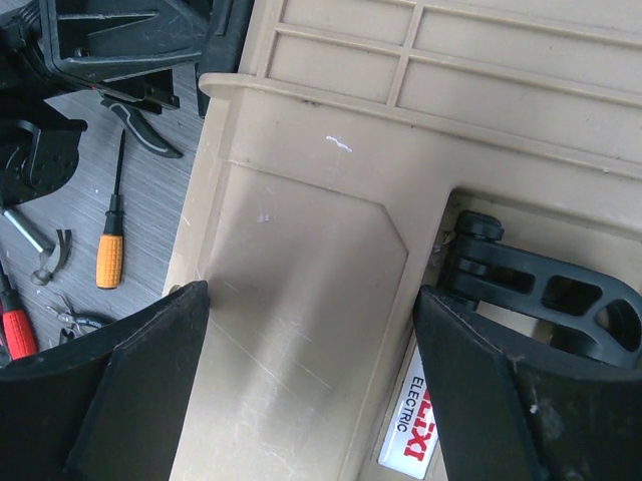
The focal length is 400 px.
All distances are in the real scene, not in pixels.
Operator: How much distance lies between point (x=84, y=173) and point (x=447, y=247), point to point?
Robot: About 38.5 cm.
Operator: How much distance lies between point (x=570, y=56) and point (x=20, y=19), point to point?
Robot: About 27.8 cm.
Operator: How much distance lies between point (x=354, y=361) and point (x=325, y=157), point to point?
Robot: About 7.2 cm.
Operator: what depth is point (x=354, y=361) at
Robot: 13.8 cm.
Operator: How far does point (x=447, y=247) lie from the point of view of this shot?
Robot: Estimated at 14.2 cm.
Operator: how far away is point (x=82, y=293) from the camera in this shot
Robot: The camera is 41.1 cm from point (x=82, y=293).
